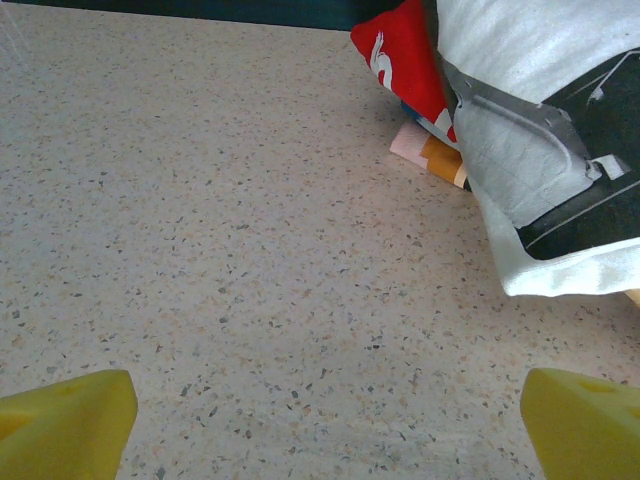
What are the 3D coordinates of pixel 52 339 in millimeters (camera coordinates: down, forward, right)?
(45, 182, -126)

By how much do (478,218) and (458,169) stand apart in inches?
1.32

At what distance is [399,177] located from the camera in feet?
0.853

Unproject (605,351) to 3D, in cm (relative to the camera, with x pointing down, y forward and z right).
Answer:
(5.1, 18.4, 13.5)

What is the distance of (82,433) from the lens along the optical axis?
0.076m

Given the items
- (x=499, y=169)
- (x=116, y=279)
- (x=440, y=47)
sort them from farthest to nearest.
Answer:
(x=116, y=279)
(x=440, y=47)
(x=499, y=169)

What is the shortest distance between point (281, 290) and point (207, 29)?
0.332 metres

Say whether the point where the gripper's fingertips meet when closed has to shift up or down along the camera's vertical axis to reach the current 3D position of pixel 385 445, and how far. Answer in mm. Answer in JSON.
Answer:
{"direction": "down", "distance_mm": 46}

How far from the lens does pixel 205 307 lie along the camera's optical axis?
195 millimetres

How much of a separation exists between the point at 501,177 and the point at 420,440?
11.2 cm

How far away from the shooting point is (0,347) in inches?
7.03

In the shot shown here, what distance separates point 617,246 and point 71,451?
158mm

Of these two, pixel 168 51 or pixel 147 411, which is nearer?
pixel 147 411

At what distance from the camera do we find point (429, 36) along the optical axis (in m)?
0.198

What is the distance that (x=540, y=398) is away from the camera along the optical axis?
0.285 ft

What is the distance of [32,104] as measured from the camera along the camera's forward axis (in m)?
0.308

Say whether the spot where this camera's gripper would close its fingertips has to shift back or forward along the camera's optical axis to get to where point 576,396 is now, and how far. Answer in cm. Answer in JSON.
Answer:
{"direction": "back", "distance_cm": 1.8}

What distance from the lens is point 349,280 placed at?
20.7cm

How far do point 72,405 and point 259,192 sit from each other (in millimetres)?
186

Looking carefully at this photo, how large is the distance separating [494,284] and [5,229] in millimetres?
277

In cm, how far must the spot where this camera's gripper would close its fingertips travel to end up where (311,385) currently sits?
8.3

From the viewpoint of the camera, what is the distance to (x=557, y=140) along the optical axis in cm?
14.0

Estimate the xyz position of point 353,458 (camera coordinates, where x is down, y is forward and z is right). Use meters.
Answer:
(0.084, 0.153, 0.013)

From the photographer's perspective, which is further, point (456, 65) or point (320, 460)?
point (456, 65)

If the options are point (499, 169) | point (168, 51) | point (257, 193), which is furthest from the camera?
point (168, 51)

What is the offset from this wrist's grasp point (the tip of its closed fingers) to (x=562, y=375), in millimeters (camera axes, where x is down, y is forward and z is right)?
(-6, -10, 50)

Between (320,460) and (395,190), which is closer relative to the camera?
(320,460)
